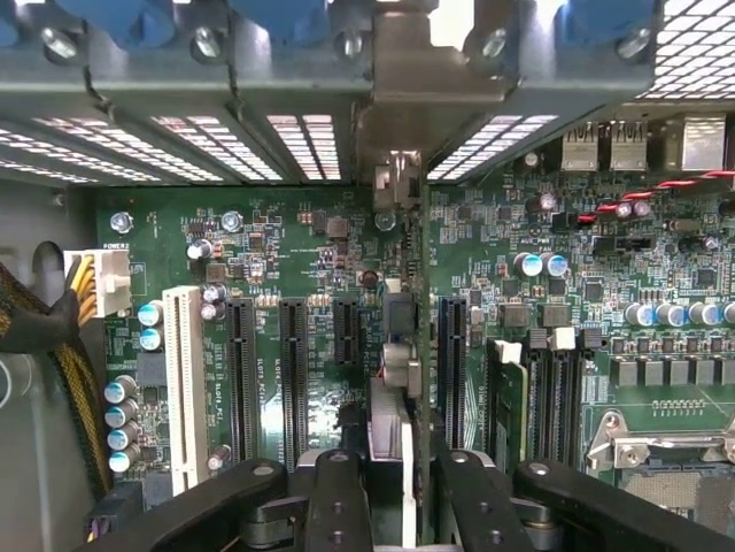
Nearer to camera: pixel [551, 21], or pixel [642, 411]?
pixel [551, 21]
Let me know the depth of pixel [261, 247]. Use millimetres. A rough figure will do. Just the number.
173
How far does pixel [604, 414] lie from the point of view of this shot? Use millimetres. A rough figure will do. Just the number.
182
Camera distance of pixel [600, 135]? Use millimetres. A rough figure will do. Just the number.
160
